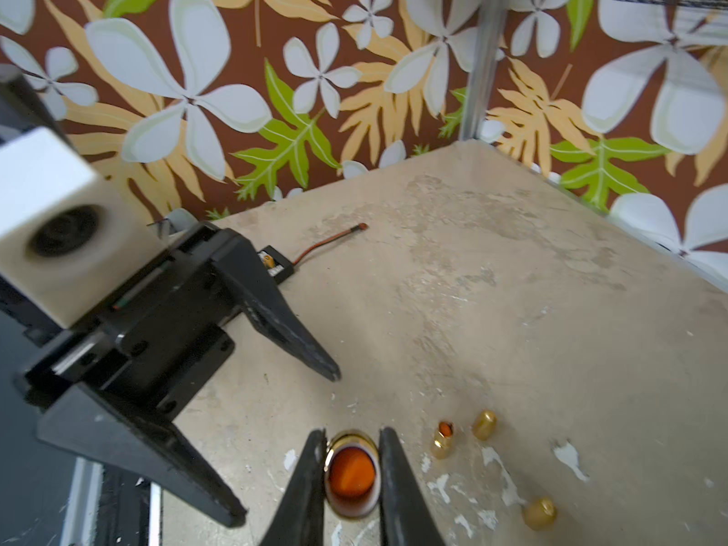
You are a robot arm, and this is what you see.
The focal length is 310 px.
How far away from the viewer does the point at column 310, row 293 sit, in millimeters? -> ~458 mm
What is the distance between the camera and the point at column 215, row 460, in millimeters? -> ~316 mm
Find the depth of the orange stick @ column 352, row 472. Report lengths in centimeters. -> ~8.1 cm
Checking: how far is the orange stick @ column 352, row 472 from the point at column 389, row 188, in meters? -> ~0.591 m
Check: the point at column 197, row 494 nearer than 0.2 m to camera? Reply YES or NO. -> YES
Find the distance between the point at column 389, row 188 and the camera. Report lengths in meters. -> ~0.631 m
